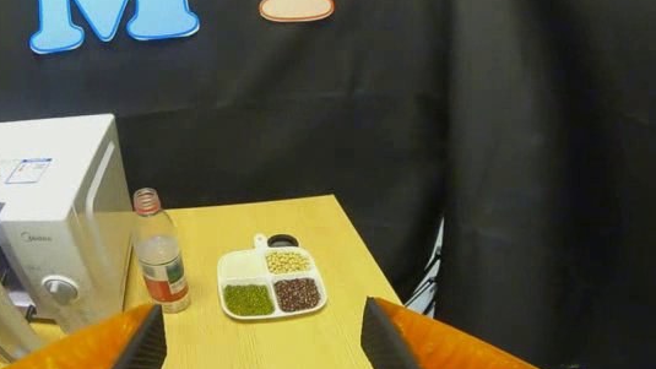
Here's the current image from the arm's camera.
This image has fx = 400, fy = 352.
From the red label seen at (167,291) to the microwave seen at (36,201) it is 23 centimeters.
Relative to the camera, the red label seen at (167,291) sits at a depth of 47 centimeters.
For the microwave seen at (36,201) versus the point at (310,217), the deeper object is the point at (310,217).
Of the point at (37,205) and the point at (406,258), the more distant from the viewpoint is the point at (406,258).
